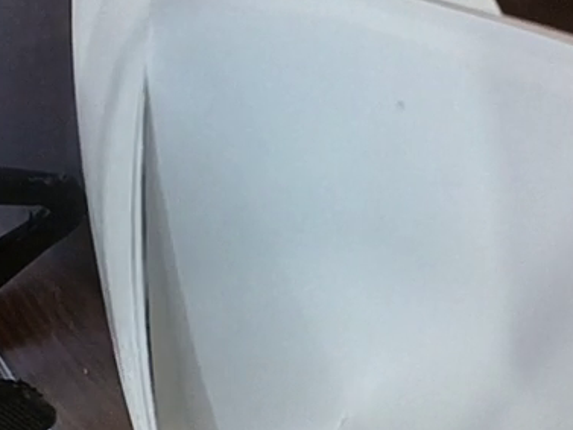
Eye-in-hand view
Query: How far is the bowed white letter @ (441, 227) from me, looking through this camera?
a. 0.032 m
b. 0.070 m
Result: b. 0.070 m
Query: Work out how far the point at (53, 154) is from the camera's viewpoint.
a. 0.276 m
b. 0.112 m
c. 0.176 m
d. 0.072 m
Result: c. 0.176 m
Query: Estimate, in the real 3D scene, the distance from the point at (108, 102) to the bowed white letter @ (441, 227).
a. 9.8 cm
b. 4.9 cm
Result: a. 9.8 cm
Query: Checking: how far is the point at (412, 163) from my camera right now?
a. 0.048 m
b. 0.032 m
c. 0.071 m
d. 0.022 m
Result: c. 0.071 m
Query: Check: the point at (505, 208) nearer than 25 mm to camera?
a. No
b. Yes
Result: a. No
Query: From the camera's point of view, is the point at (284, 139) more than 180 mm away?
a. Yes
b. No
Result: b. No
